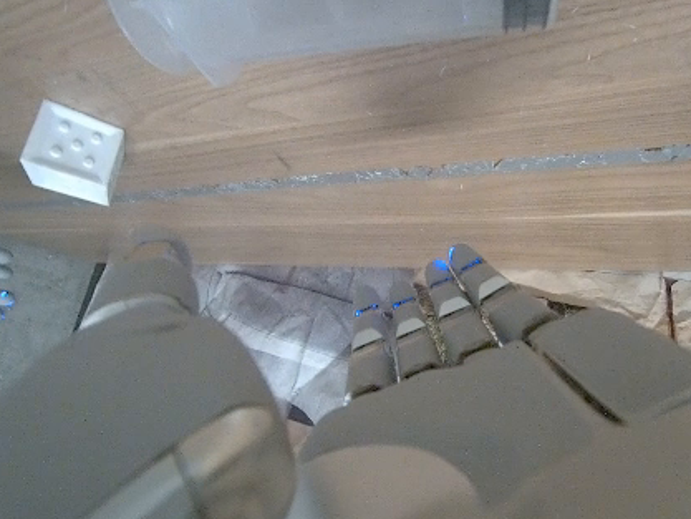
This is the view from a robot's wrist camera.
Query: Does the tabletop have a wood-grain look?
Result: Yes, it does.
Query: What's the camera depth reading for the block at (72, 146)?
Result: 358mm
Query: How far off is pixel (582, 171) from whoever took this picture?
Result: 278mm
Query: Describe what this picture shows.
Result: A grey robotic hand with blue marks on its fingers is at the edge of a wood-grain surface that holds a small white block with raised dots and a translucent plastic object.
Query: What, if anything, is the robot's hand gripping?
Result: The hand doesn't appear to be gripping anything.
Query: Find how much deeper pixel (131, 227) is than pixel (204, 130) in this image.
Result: 312mm
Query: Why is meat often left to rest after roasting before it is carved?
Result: Resting helps the meat keep more of its juices when it is cut.
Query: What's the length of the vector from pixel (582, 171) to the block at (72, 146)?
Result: 422mm
